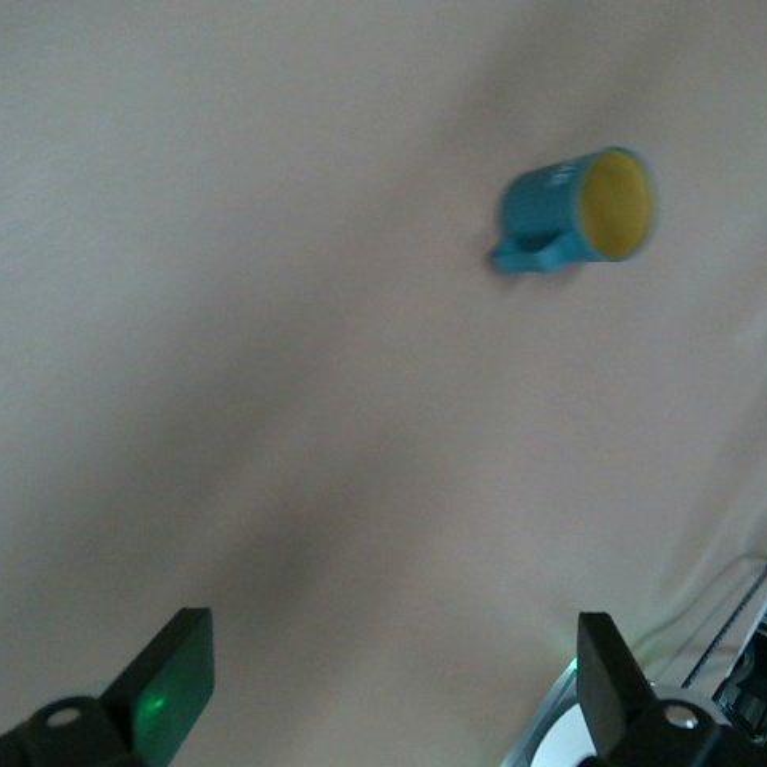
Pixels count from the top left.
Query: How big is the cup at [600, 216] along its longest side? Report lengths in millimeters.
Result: 114
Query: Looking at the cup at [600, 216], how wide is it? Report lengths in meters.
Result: 0.071
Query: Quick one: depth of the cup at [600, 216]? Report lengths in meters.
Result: 0.470
